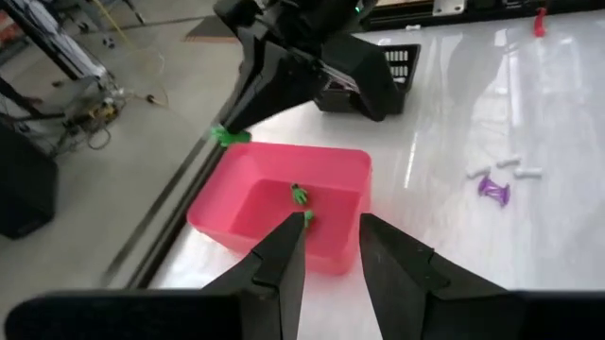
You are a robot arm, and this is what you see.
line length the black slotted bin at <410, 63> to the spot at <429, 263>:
44.5 cm
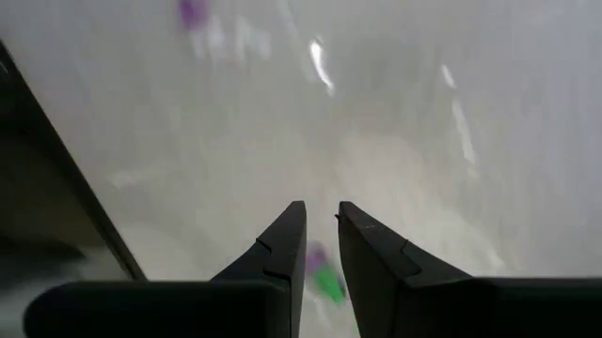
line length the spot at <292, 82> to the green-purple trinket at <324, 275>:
14.8 cm
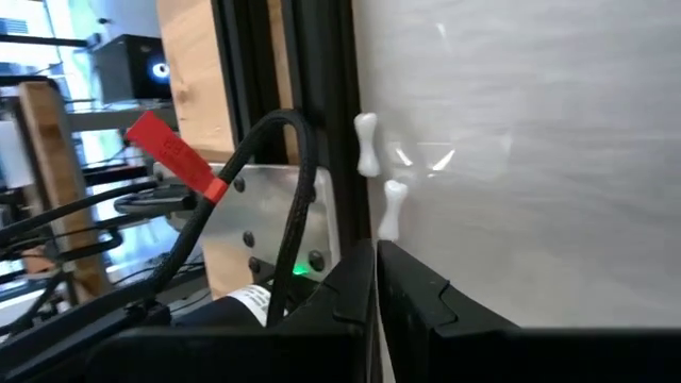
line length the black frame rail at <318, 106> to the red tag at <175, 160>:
6.3 cm
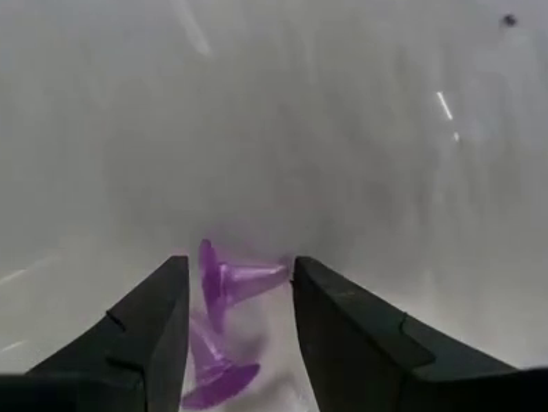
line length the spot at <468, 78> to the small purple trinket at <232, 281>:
6.9 cm
